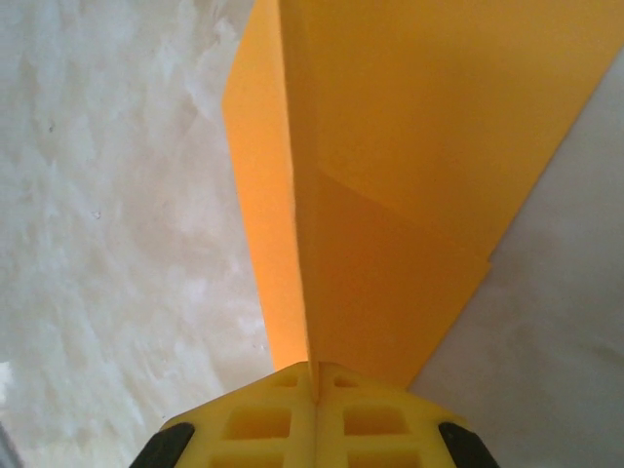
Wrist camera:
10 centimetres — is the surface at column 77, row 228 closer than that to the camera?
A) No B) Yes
A)

